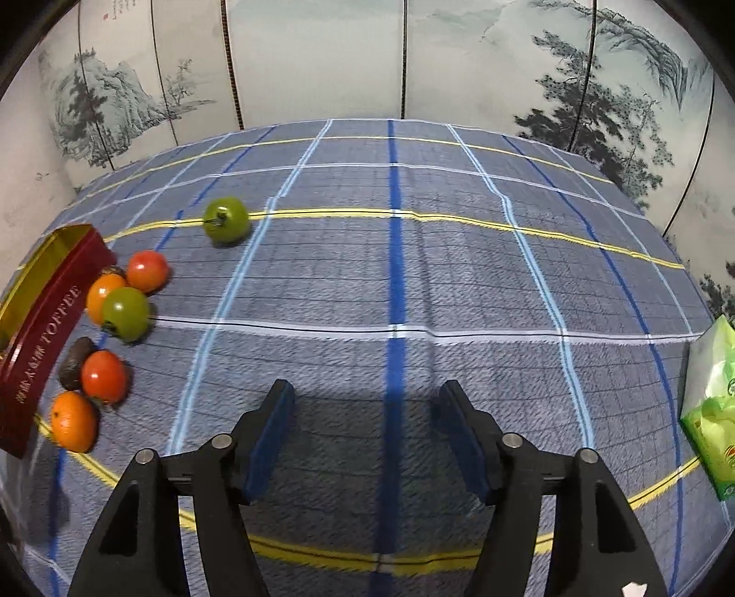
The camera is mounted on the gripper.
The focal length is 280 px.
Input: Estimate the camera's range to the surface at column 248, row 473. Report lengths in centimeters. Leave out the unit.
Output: 6.2
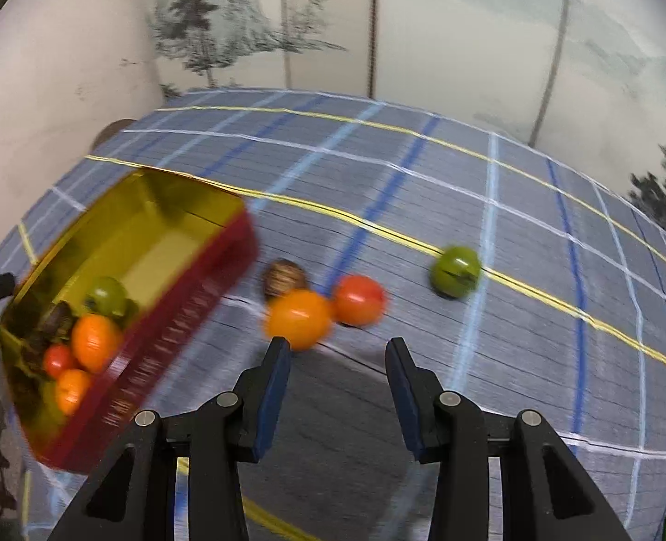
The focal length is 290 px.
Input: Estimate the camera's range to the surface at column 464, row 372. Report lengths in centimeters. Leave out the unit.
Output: 15.8
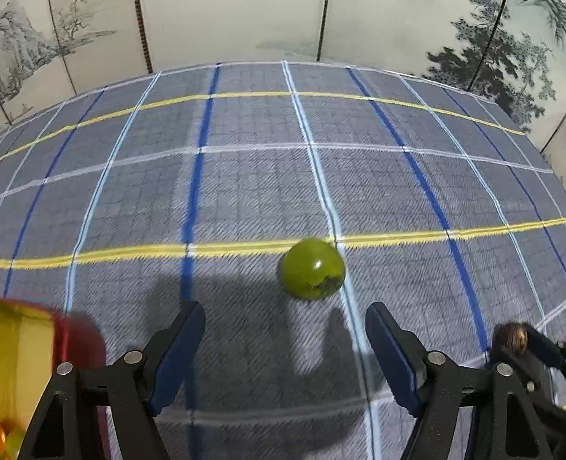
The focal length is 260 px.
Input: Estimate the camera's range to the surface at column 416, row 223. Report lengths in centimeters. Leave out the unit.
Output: 19.6
